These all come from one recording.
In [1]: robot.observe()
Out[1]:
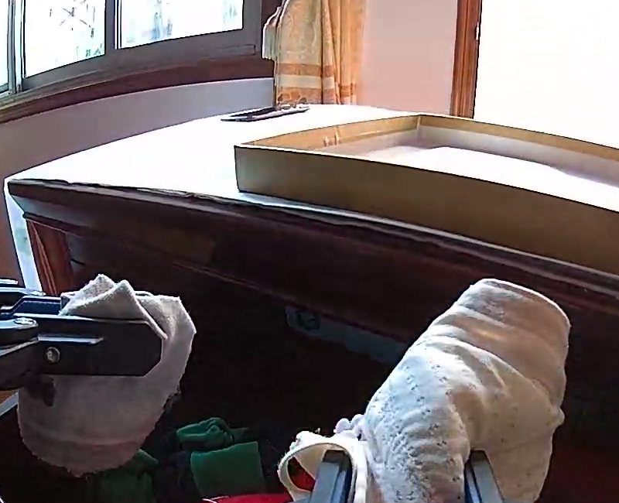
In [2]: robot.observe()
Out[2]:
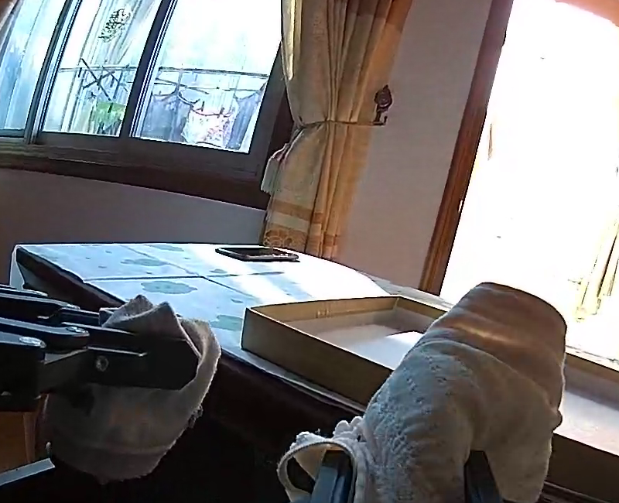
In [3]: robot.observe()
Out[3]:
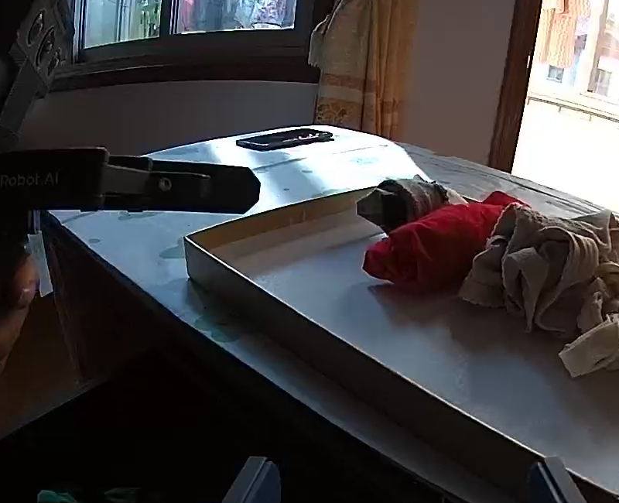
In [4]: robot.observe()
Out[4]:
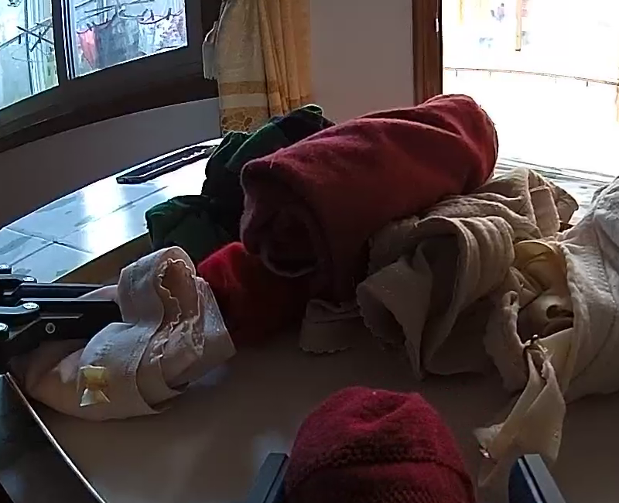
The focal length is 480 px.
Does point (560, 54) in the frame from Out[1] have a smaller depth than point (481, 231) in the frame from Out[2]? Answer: yes
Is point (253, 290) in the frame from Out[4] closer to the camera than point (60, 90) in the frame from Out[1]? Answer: yes
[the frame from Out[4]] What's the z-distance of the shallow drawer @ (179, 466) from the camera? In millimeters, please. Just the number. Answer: 148
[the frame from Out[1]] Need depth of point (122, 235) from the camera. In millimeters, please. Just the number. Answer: 330
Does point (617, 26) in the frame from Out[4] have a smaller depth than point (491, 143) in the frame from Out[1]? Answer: no
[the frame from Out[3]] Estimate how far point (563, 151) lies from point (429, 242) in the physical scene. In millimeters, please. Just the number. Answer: 2399
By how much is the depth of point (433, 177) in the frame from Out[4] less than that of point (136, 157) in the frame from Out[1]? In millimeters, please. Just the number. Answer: 264
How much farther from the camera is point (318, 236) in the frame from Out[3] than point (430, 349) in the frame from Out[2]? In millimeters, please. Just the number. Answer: 228
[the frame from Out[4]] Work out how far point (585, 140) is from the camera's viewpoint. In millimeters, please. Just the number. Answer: 2112
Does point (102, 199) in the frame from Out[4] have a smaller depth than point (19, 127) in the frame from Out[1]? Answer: yes
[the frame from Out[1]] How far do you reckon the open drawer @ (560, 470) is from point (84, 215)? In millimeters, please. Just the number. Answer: 384
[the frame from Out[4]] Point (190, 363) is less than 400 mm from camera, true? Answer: yes
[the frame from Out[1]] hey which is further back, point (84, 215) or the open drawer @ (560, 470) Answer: point (84, 215)
